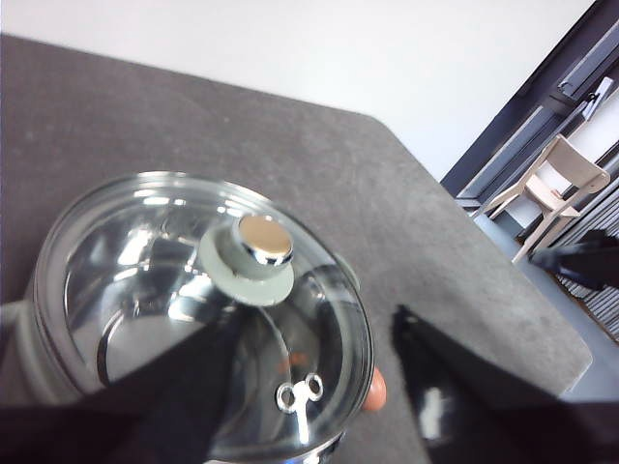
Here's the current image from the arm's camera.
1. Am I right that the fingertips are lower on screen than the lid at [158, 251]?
Yep
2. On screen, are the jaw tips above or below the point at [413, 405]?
Above
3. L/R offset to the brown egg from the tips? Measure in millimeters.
62 right
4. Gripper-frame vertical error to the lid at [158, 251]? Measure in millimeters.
72 down
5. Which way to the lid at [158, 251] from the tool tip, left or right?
left
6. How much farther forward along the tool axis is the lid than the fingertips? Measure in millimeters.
223
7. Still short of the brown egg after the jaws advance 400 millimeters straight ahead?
Nope
